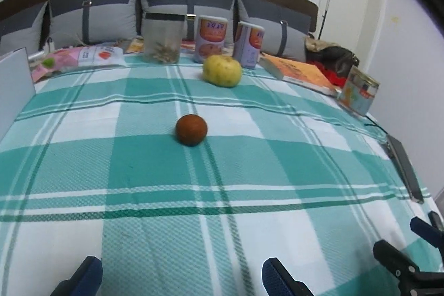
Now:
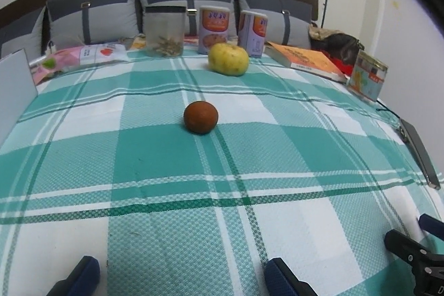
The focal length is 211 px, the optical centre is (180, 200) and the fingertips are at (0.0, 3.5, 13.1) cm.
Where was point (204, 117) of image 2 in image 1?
[194, 130]
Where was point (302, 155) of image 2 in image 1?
[284, 169]
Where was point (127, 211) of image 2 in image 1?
[120, 215]
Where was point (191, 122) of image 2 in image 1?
[181, 134]
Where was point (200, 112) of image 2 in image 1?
[191, 126]
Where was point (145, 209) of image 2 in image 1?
[136, 214]
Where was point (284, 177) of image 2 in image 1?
[265, 189]
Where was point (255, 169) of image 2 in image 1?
[238, 180]
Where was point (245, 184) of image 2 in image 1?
[228, 194]
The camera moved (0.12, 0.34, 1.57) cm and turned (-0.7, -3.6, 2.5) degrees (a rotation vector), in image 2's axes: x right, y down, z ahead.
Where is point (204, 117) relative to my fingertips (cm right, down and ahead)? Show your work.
Match in image 1: (194, 130)
Lens distortion: small
Without the rotation = (194, 130) rotated by (0.7, 3.6, -2.5) degrees = (204, 126)
Shift in y = 126 - 117 = 9 px, too small to triangulate
Depth by eye ≈ 17.4 cm
Right of the camera ≈ 2.1 cm
Down from the camera ≈ -7.4 cm
Offset = (right, down, depth) - fingertips = (2.1, -7.4, 17.4) - (0.0, 3.5, 13.1) = (2.1, -10.9, 4.3) cm
Between the fingers? no
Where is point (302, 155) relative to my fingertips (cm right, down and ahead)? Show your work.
Match in image 1: (284, 169)
Lens distortion: too large to triangulate
Depth by eye ≈ 17.5 cm
Right of the camera ≈ 11.6 cm
Down from the camera ≈ -4.4 cm
Offset = (right, down, depth) - fingertips = (11.6, -4.4, 17.5) - (0.0, 3.5, 13.1) = (11.6, -7.9, 4.4) cm
Between the fingers? no
